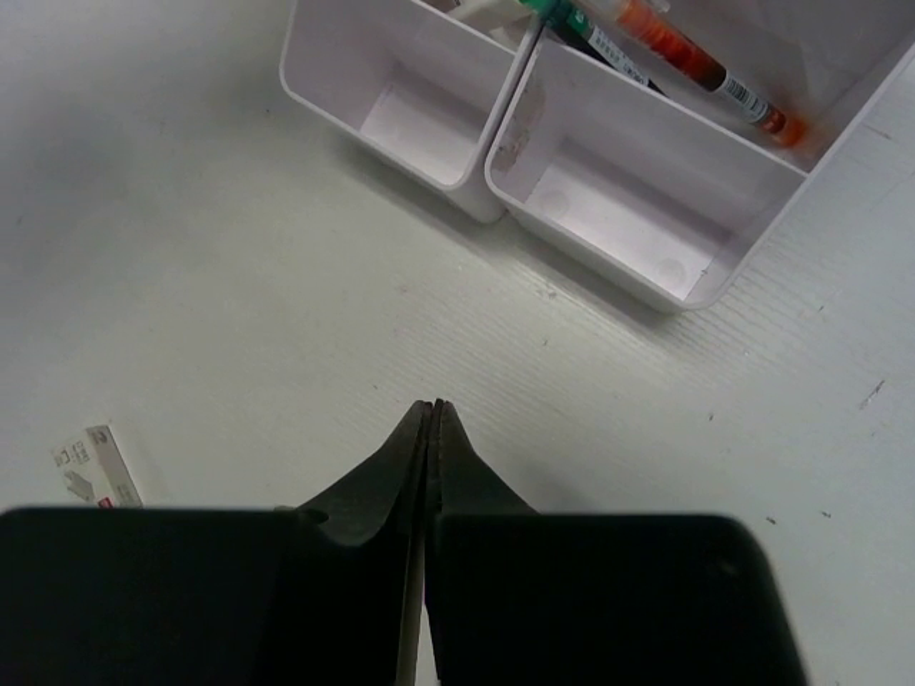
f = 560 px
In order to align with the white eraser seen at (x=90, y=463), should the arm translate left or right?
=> left
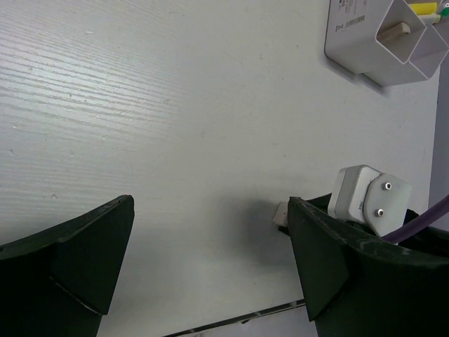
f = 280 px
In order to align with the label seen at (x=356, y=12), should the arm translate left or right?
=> right
